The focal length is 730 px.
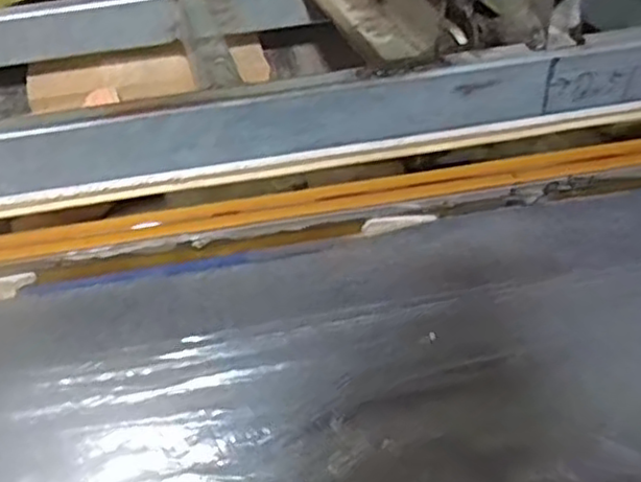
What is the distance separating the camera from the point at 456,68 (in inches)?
16.55

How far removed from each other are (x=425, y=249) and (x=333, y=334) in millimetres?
92

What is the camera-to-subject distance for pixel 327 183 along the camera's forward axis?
48.7cm

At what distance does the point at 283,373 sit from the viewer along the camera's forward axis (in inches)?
17.37

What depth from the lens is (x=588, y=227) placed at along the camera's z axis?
0.513m

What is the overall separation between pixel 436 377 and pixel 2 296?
0.275 meters

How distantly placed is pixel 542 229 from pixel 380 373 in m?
0.155

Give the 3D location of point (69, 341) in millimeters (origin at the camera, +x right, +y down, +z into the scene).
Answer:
(-159, 64, 446)

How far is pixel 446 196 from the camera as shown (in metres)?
0.501

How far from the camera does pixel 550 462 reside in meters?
0.412

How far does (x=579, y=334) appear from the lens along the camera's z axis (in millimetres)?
461

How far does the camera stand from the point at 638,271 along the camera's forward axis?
1.637 ft

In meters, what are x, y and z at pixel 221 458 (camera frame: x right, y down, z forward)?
(-0.056, 0.121, 0.409)

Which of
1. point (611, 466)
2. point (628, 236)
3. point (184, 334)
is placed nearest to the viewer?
point (611, 466)

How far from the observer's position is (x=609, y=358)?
455mm

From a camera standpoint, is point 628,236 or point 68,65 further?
point 68,65

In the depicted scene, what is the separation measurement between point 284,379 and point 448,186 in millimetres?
168

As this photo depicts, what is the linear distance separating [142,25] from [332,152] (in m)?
0.202

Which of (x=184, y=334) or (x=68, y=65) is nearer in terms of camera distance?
(x=184, y=334)

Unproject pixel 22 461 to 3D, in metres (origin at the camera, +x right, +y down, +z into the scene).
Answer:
(-0.168, 0.124, 0.394)

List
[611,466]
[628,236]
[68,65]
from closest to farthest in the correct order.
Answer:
[611,466], [628,236], [68,65]

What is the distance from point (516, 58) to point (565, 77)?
33 mm

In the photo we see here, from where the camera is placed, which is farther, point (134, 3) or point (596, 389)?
point (134, 3)
